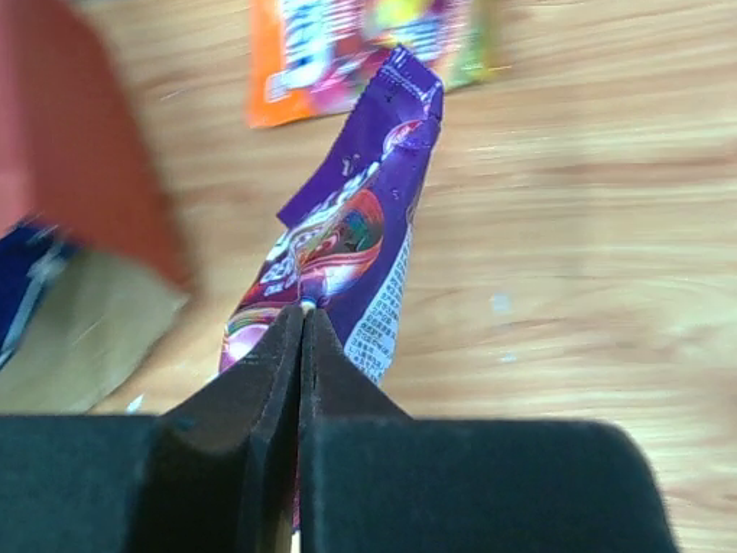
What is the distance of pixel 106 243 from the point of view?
0.904 ft

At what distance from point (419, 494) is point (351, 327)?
0.125m

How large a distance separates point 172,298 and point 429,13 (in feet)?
0.801

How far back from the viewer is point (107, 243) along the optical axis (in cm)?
27.7

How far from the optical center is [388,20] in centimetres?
35.4

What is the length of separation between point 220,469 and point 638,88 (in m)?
0.372

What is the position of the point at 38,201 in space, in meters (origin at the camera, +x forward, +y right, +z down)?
(0.239, -0.148, -0.034)

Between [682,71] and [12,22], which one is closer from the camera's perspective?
[12,22]

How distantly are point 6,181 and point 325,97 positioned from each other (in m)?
0.202

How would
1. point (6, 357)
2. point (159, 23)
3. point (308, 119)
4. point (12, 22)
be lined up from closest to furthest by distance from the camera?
point (12, 22) < point (6, 357) < point (308, 119) < point (159, 23)

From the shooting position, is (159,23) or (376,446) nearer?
(376,446)

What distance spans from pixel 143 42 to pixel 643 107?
367 mm

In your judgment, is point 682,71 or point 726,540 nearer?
point 726,540

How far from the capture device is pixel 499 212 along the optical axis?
352mm

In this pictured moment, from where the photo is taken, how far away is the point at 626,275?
0.331 meters

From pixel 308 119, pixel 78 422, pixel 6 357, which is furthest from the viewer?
pixel 308 119

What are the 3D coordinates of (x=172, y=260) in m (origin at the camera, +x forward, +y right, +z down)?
(0.355, -0.127, -0.010)

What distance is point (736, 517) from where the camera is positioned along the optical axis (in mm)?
303

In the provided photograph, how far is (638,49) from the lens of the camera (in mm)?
349

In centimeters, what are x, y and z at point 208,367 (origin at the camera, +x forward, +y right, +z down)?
(37.5, -10.8, 6.1)

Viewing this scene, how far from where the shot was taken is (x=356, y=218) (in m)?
0.160

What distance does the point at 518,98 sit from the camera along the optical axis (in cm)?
36.0

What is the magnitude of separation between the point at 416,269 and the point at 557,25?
0.182m
